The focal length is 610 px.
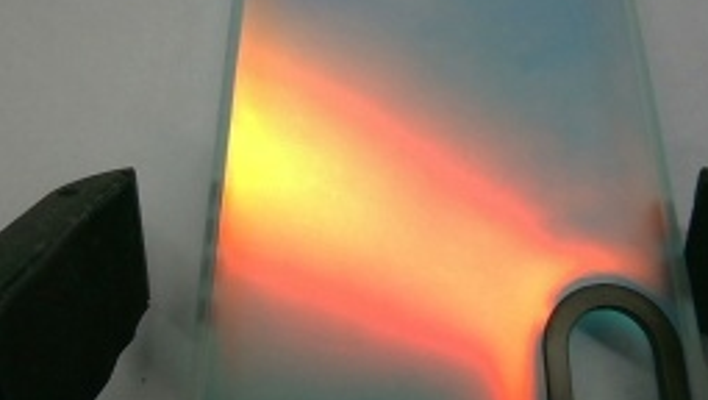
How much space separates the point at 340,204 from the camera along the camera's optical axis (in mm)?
109

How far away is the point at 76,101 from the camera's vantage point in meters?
0.120

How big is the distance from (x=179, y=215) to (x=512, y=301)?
0.198 feet

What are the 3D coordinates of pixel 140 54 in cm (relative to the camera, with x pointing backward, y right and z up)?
(-12.2, -4.4, 3.0)

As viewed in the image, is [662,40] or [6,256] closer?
[6,256]

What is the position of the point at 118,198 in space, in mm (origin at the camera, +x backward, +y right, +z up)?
(-81, -31, 0)

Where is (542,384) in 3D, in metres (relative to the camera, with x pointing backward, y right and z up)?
(-0.093, 0.028, -0.028)

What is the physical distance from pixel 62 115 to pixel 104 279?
5.5cm

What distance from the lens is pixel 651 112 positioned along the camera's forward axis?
0.365 ft

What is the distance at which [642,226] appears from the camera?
104 mm

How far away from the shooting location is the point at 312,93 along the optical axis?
0.384 feet

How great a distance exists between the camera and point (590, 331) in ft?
0.326

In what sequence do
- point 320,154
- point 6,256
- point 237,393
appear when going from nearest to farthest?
point 6,256
point 237,393
point 320,154

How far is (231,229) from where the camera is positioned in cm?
10.9

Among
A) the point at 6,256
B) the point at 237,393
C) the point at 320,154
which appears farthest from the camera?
the point at 320,154

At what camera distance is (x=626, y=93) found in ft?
0.370

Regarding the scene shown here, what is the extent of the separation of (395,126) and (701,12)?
0.066 metres

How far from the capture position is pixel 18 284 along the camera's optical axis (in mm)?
62

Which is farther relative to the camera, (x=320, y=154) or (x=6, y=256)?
(x=320, y=154)

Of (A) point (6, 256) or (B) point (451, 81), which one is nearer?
(A) point (6, 256)

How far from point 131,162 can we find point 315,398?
2.31 inches

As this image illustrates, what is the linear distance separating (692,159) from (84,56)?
120mm
